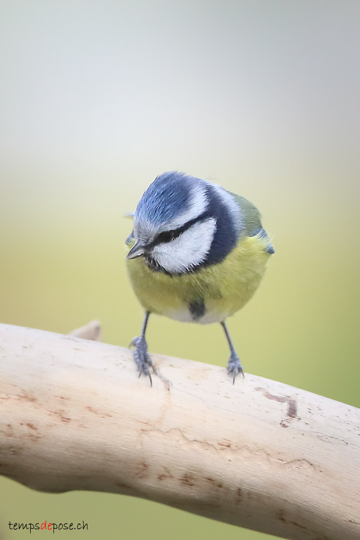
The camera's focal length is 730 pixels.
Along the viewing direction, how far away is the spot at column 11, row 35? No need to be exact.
Roughly 36 centimetres
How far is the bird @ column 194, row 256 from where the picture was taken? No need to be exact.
Roughly 25 centimetres
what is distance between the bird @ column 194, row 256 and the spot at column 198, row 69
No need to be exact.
Roughly 15 centimetres
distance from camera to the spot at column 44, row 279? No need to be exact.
Roughly 37 centimetres
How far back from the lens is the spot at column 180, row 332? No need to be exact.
Roughly 37 centimetres
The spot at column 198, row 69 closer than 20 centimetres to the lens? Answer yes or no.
No
